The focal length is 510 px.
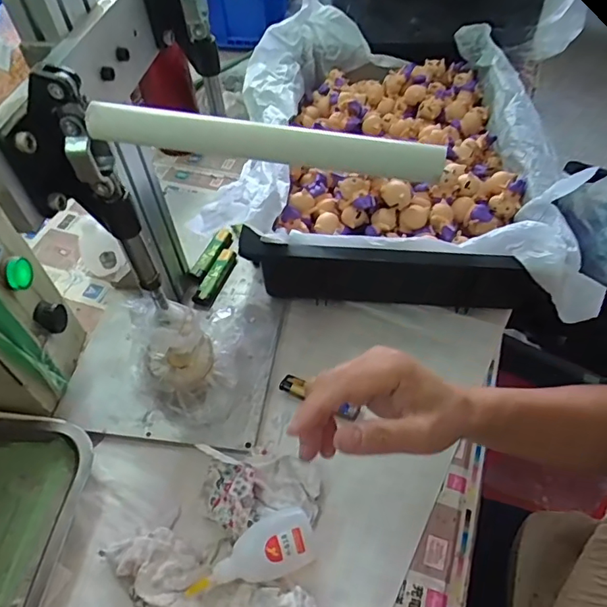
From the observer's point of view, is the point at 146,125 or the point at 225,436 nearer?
the point at 146,125

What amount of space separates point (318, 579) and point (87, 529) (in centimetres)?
20.1

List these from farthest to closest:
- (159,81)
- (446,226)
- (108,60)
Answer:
1. (159,81)
2. (446,226)
3. (108,60)

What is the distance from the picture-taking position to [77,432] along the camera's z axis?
0.460 metres

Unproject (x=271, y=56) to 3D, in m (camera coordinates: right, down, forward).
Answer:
(-0.044, -0.337, 0.700)

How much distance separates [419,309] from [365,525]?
0.768 ft

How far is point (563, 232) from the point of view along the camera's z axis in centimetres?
48.8

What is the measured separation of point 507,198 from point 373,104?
0.816 feet

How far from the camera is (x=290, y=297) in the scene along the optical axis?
0.569m

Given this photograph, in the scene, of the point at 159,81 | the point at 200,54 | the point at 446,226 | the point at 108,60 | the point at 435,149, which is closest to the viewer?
the point at 435,149

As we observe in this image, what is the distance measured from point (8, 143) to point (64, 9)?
12.6 centimetres

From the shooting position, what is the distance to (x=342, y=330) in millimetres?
551

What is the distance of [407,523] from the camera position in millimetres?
429

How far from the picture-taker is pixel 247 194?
18.92 inches

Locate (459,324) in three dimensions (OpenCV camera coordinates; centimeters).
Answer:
(16.6, 2.3, 54.5)

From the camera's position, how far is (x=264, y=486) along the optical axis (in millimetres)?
439

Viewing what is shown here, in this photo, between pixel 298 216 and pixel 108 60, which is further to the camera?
pixel 298 216

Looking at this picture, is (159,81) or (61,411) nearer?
(61,411)

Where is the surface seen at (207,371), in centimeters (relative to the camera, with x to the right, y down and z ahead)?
(-9.1, 6.5, 48.4)

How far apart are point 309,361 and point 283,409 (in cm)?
5.9

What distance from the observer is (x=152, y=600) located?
1.271ft

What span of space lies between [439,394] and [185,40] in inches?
14.68

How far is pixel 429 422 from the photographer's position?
32.4 cm
